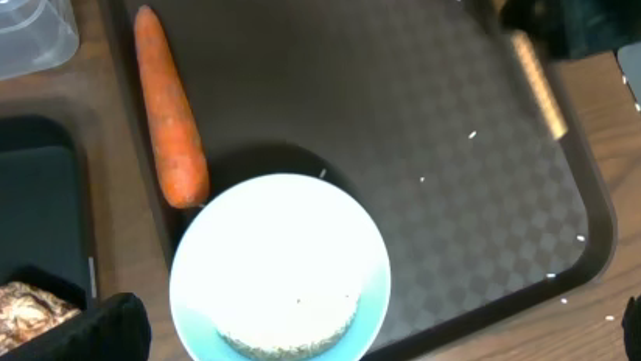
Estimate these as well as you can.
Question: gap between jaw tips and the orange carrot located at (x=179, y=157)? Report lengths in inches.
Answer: 9.5 inches

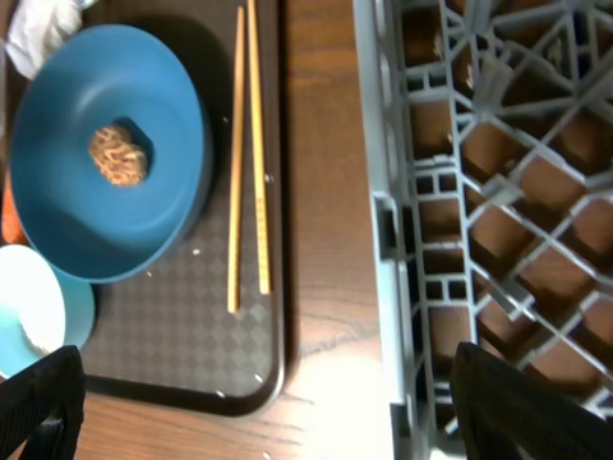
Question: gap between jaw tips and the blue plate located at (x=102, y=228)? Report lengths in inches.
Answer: 12.8 inches

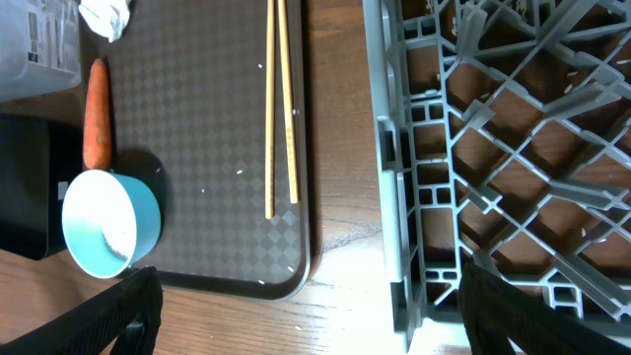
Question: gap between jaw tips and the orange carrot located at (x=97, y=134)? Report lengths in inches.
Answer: 15.5 inches

